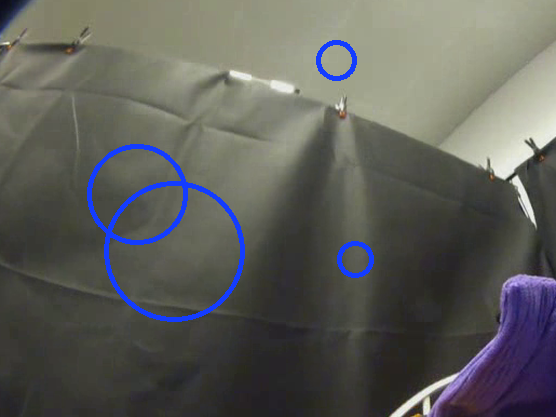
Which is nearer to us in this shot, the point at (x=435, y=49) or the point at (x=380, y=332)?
The point at (x=380, y=332) is the nearer one.
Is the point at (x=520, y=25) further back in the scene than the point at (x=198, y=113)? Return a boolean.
True
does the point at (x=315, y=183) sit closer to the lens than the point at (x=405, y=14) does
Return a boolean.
True
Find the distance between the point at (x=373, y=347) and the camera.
Estimated at 47.2 cm.
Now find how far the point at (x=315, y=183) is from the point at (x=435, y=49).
168.2 cm
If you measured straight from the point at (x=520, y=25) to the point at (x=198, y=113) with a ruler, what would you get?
Close to 199.0 cm.
